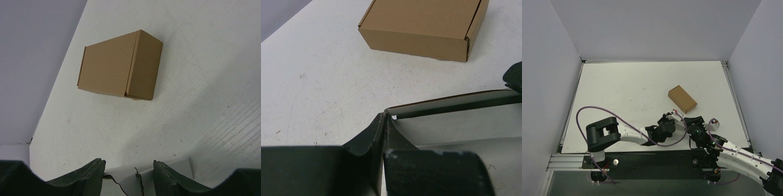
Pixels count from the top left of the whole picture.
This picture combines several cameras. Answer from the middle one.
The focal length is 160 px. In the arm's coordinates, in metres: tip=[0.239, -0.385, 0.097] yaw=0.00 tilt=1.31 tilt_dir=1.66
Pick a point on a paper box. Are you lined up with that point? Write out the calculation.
Paper box: at (452, 122)
Spot straight below the gripper: (409, 135)
Error right in the picture: about 0.059 m
Error up in the picture: about -0.009 m (measured parallel to the ground, though from here the point appears above the landing spot)
Picture right, in the arm's axes = (cos(yaw), sin(yaw)) = (cos(0.00), sin(0.00)) = (1.000, 0.000)
Picture up, in the arm's axes = (-sin(yaw), cos(yaw)) = (0.000, 1.000)
Move = error right * picture right + error up * picture up = 0.059 * (1.000, 0.000) + (-0.009) * (0.000, 1.000) = (0.059, -0.009) m
New position = tip + move = (0.239, -0.385) + (0.059, -0.009) = (0.298, -0.394) m
Length of the move = sqrt(0.059^2 + (-0.009)^2) = 0.060 m
Lined up (within 0.02 m)? 0.060 >= 0.02, so no
